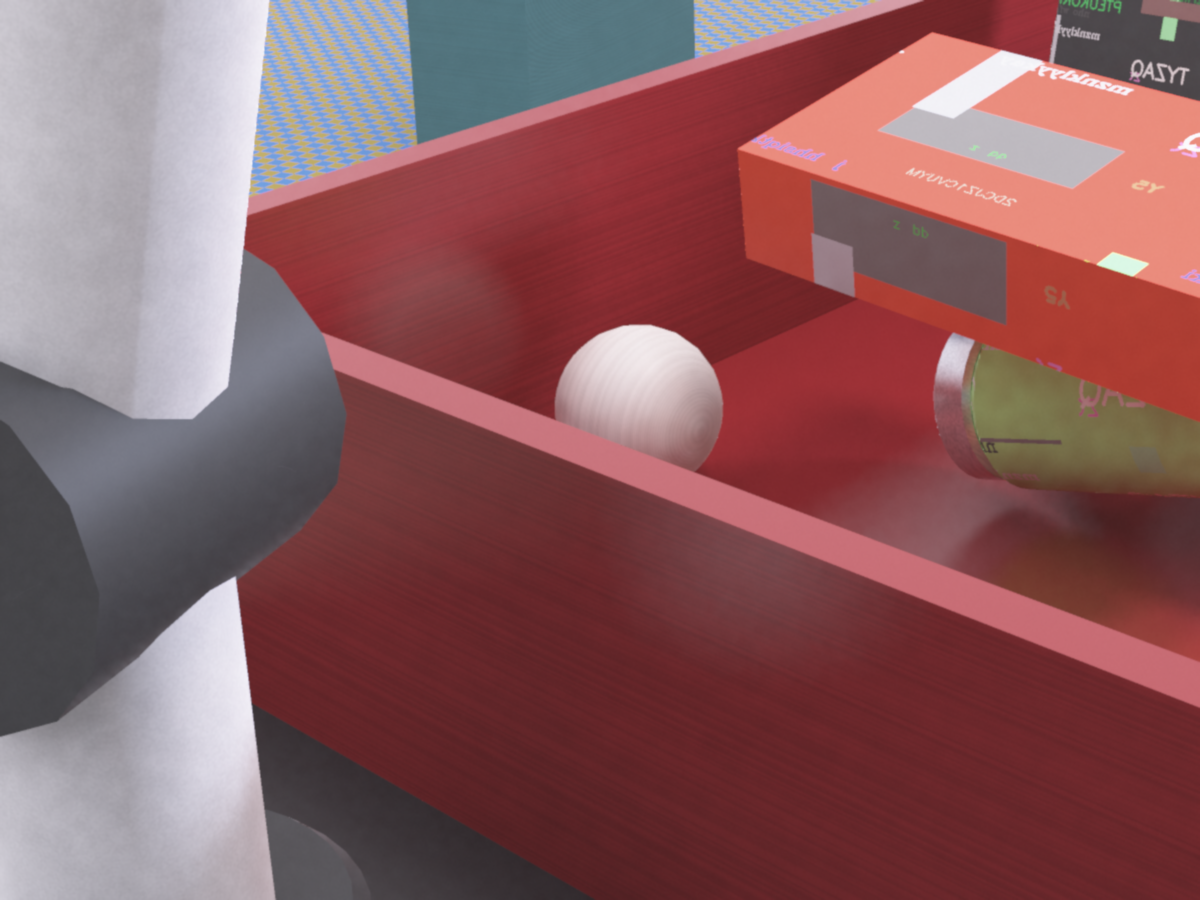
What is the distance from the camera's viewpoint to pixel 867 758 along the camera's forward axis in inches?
17.60

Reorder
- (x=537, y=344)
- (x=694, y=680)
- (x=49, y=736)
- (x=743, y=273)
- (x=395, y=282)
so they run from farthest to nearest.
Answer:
(x=743, y=273), (x=537, y=344), (x=395, y=282), (x=694, y=680), (x=49, y=736)

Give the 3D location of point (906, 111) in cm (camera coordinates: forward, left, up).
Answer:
(66.3, -9.5, 10.4)

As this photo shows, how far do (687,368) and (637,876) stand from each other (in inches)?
9.10

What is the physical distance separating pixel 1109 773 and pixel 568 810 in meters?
0.167

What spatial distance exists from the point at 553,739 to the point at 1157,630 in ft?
0.689

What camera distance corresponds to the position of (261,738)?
1.992 feet

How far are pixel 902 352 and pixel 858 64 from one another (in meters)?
0.116

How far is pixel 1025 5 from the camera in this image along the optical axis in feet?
3.019

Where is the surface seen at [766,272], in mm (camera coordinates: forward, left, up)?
(842, -65, 70)

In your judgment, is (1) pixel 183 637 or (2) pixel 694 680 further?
(2) pixel 694 680

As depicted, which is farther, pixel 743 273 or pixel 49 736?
pixel 743 273

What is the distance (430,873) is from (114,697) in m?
0.149

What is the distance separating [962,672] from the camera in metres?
0.420

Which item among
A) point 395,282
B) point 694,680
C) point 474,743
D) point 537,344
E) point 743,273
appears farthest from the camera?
point 743,273

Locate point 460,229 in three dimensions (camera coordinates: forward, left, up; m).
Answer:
(0.717, 0.047, 0.074)

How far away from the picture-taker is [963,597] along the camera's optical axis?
42.1 cm

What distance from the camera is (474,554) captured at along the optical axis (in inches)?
20.56

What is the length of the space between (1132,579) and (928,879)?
0.245 metres

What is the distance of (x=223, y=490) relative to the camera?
1.350 feet

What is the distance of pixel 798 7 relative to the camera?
3.968 meters

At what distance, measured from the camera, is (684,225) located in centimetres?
79.9
